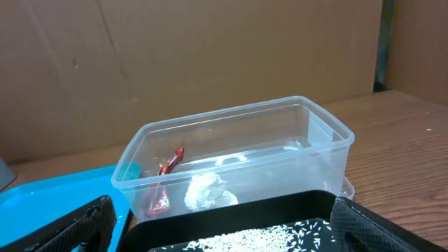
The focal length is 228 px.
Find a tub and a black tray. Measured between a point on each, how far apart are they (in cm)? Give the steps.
Tub: pixel (238, 133), depth ≈ 45.9 cm
Black tray: pixel (266, 211), depth ≈ 29.5 cm
Gap across the image ≈ 9.9 cm
Depth gap = 45.9 - 29.5 = 16.4 cm
Distance = √(gap across the image² + depth gap²) = √(9.9² + 16.4²) = 19.2 cm
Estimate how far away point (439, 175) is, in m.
0.334
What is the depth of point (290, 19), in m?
0.549
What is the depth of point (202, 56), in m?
0.562
